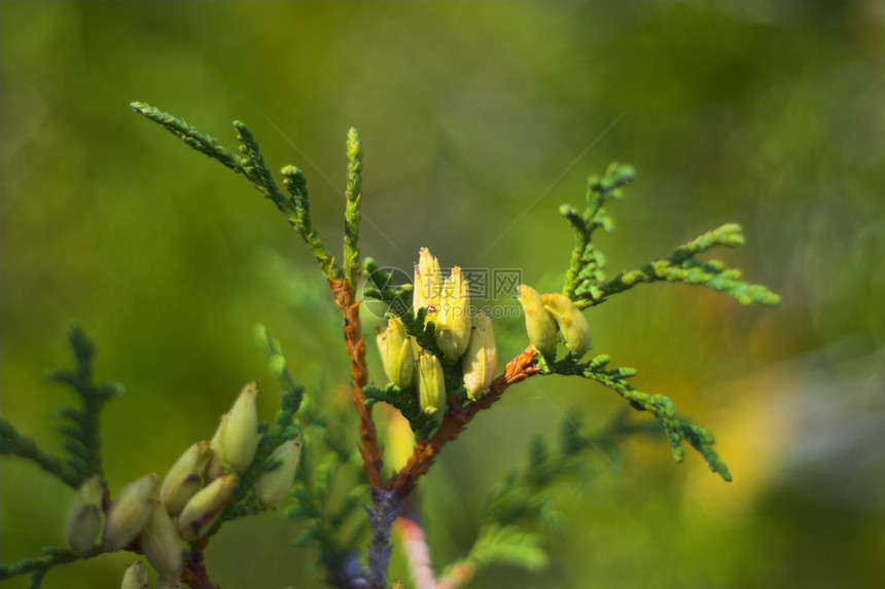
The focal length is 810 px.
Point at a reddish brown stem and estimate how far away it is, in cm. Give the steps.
Pixel: (358, 376)
Opposite edges: (344, 280), (377, 487)
Span in pixels = sqrt((377 - 344)**2 + (487 - 280)**2) = 210 px
Physical span ~ 2.4 cm
Distance = focal length * physical span / span in pixels = 810 * 2.4 / 210 = 9.3 cm
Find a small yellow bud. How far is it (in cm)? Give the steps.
Pixel: (454, 316)
Opposite edges: (452, 359), (456, 266)
Span in pixels = sqrt((456 - 452)**2 + (359 - 266)**2) = 93 px
Physical span ~ 1.0 cm
Distance = focal length * physical span / span in pixels = 810 * 1.0 / 93 = 8.7 cm
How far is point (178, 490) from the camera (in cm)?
8.4
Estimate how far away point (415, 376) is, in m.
0.090
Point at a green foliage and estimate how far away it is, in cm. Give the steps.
Pixel: (657, 270)
Opposite edges: (560, 213), (778, 297)
Span in pixels = sqrt((778 - 560)**2 + (297 - 213)**2) = 234 px
Physical span ~ 2.5 cm
Distance = focal length * physical span / span in pixels = 810 * 2.5 / 234 = 8.7 cm
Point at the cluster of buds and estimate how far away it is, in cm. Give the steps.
Pixel: (182, 495)
Opposite edges: (77, 553), (299, 440)
Span in pixels = sqrt((299 - 77)**2 + (553 - 440)**2) = 249 px
Physical span ~ 2.6 cm
Distance = focal length * physical span / span in pixels = 810 * 2.6 / 249 = 8.5 cm
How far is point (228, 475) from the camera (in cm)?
8.5
